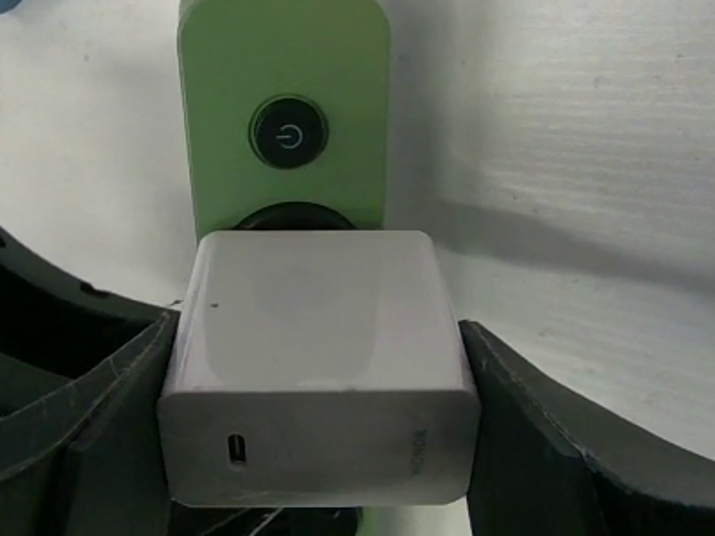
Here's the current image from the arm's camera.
**Which is closest to the camera between the point at (563, 40) and the point at (551, 483)? Answer in JSON.**
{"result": "point at (551, 483)"}

**Are the camera and the point at (571, 18) separated by more than 3.2 inches? Answer in JSON.**
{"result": true}

**what is distance of the point at (399, 136) to the camera
[inches] Round it. Answer in JSON.**
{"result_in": 8}

**Checking: how far is the point at (537, 174) from my camera right now in inches? Round it. Answer in JSON.**
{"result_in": 7}

